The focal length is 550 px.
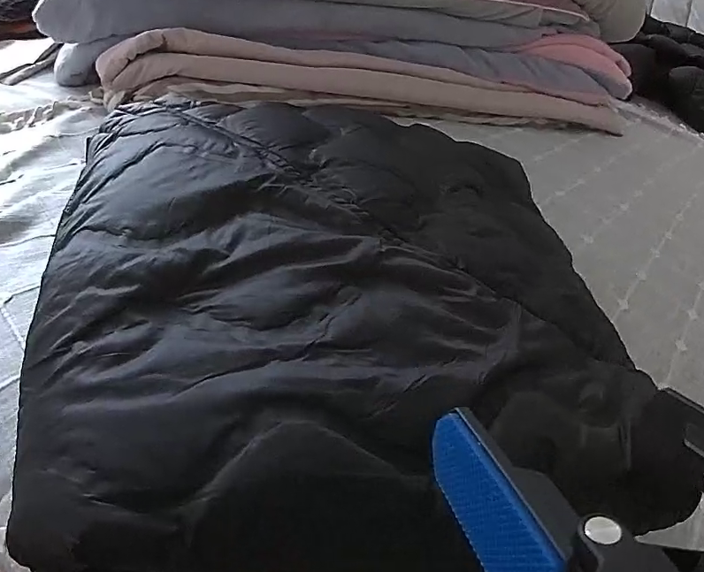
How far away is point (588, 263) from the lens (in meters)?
0.562

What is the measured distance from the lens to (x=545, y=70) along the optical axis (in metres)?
0.850

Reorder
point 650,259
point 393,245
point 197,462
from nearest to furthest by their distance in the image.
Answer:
point 197,462
point 393,245
point 650,259

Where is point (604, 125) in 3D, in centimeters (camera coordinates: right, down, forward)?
(50.4, -29.1, 94.3)

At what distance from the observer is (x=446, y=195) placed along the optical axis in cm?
31.7

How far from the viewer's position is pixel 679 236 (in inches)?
26.34

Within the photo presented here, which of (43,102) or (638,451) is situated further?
(43,102)

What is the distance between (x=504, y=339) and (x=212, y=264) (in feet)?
0.432

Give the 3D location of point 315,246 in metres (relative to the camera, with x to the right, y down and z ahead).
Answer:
(-0.016, -0.018, 0.245)

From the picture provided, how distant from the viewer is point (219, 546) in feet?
0.514

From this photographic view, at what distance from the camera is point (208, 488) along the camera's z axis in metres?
0.160

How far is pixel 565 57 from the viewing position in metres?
0.855

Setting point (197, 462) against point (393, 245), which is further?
point (393, 245)

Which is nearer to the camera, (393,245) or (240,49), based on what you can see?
(393,245)

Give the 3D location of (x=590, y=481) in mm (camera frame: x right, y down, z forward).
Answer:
(100, 77, 195)

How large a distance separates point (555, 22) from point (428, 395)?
899 millimetres

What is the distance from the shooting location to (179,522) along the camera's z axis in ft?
0.508

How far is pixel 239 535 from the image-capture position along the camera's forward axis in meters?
0.158

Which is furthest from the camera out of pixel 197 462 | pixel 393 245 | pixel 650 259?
pixel 650 259

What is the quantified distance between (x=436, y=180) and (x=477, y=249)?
0.211ft

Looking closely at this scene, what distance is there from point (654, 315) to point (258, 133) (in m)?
0.429

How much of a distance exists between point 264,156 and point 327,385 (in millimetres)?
162

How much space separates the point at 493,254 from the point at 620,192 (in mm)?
586
